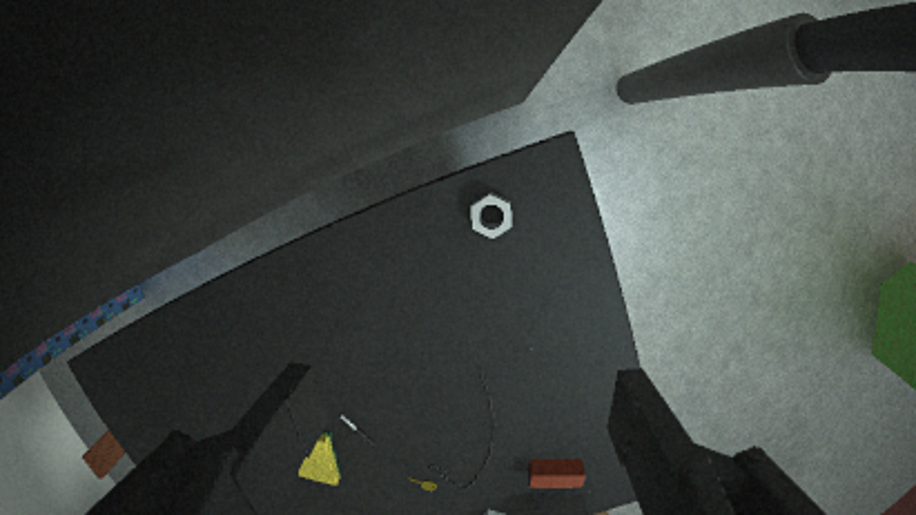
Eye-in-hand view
[INFO] gripper advance to level with the nut: 28.0 cm
[INFO] closest to claw, the spot at pixel (x=564, y=190) or the spot at pixel (x=605, y=353): the spot at pixel (x=564, y=190)
[INFO] end effector lateral offset to the nut: 0.7 cm right
